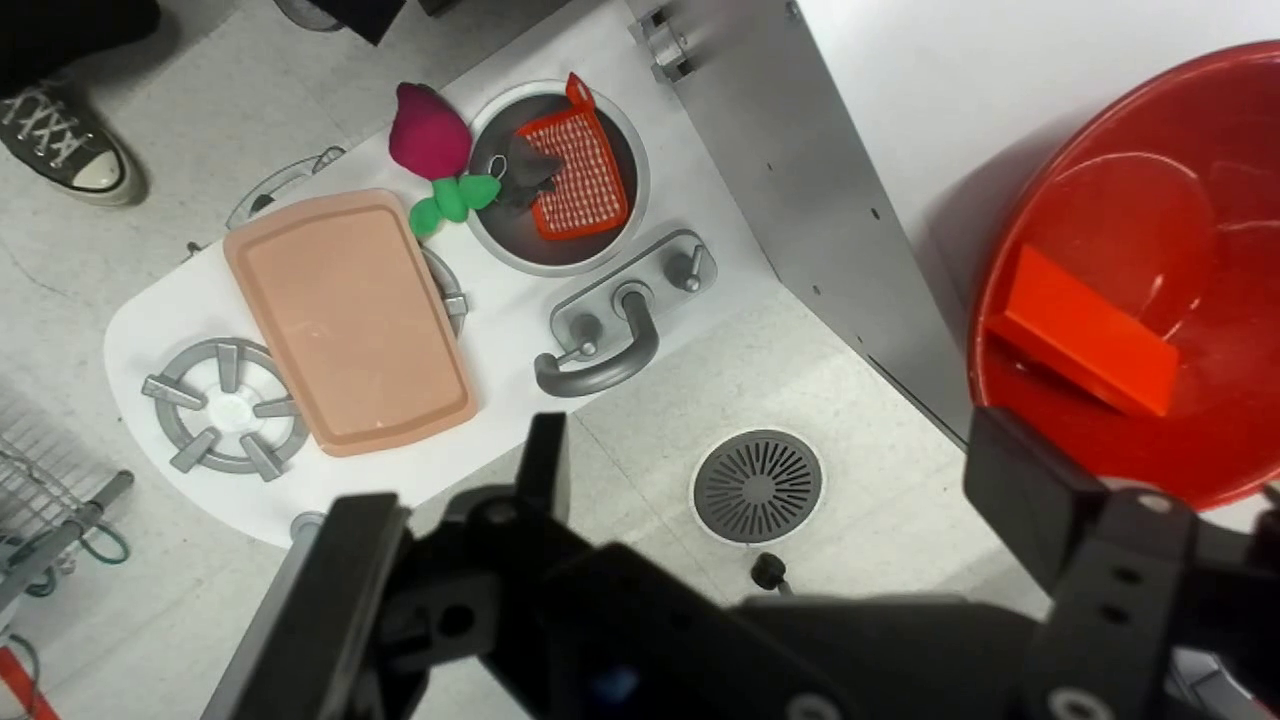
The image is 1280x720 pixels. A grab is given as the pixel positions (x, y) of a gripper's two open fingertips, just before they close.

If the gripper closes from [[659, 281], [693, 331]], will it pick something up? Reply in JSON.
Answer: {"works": false, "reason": "slips"}

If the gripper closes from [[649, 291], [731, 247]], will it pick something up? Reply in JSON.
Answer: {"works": false, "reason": "blocked"}

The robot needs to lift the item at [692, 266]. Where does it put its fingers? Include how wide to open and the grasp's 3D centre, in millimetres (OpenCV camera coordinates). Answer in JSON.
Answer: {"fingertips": [[668, 238], [708, 311]], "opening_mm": 80, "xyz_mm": [45, -75, 652]}

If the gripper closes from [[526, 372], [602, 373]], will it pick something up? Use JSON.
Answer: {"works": false, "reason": "finger_hits_object"}

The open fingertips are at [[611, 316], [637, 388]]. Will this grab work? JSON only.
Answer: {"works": true}

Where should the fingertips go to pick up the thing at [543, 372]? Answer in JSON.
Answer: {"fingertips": [[591, 323], [616, 395]]}

